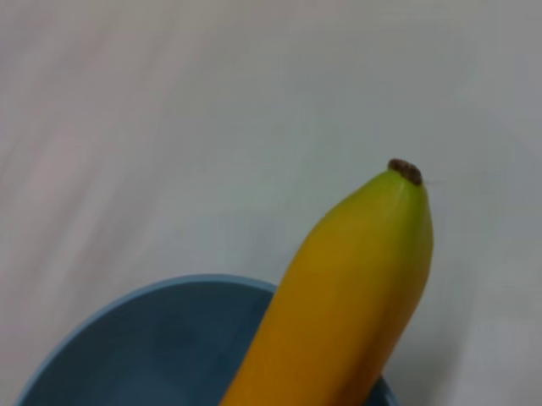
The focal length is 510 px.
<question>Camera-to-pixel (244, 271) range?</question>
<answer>Pixel (244, 271) is at a depth of 26.0 centimetres.</answer>
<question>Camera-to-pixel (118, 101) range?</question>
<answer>Pixel (118, 101) is at a depth of 34.7 centimetres.</answer>
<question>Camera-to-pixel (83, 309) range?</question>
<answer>Pixel (83, 309) is at a depth of 28.5 centimetres.</answer>
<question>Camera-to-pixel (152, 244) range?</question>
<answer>Pixel (152, 244) is at a depth of 28.7 centimetres.</answer>
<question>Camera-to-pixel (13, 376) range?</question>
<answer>Pixel (13, 376) is at a depth of 28.2 centimetres.</answer>
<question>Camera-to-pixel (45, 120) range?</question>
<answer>Pixel (45, 120) is at a depth of 36.5 centimetres.</answer>
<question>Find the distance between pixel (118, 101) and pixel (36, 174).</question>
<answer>As the crow flies, pixel (118, 101) to pixel (36, 174) is 7.2 centimetres.</answer>
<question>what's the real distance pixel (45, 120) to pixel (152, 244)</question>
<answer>The estimated distance from pixel (152, 244) to pixel (45, 120) is 14.6 centimetres.</answer>
